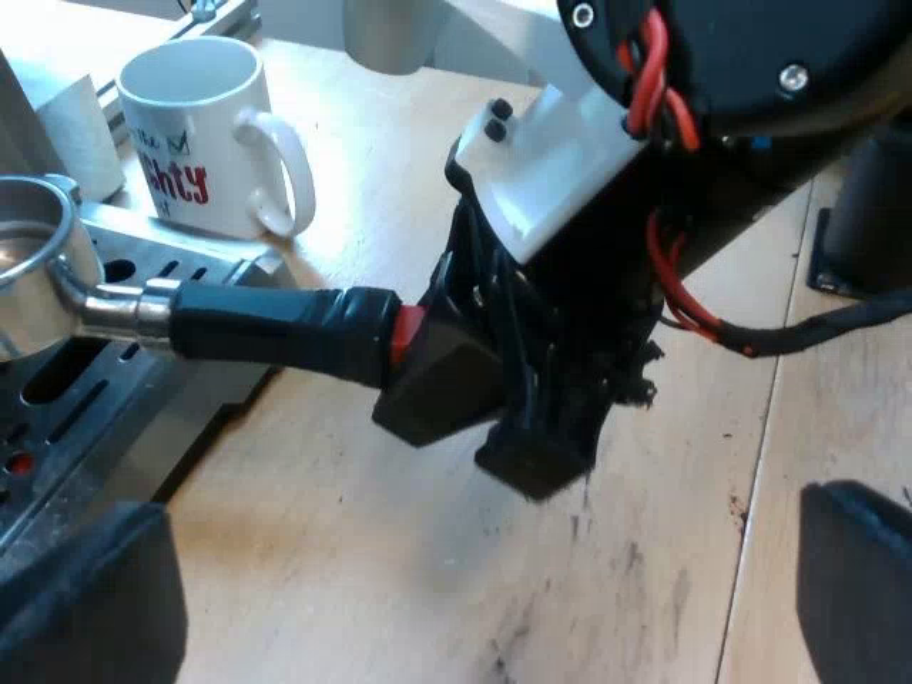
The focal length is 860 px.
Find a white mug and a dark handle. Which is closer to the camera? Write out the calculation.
White mug: pixel (210, 143), depth ≈ 48.0 cm
Dark handle: pixel (324, 331), depth ≈ 26.8 cm
Compare the depths: 26.8 < 48.0
Answer: dark handle
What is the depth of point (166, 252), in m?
0.433
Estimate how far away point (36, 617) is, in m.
0.085
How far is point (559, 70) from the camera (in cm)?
19.2
